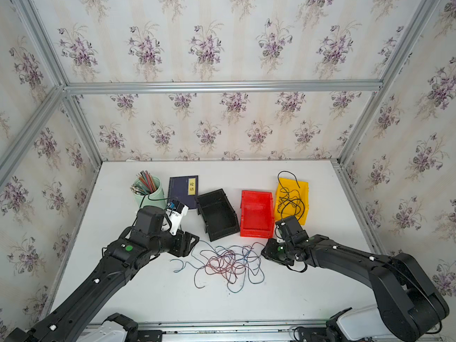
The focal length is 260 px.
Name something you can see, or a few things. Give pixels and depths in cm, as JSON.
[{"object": "coloured pencils bundle", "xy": [144, 183], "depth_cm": 97.8}]
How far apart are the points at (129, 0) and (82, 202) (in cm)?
79.4
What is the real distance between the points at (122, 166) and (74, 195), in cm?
25.5
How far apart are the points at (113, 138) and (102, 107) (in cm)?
16.2
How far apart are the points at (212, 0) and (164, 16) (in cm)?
15.8
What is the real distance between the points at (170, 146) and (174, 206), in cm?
57.3
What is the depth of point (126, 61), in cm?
92.0
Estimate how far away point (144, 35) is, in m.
0.860
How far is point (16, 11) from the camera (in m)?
0.747
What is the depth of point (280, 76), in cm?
96.8
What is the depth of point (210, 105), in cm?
106.6
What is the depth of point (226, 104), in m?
1.063
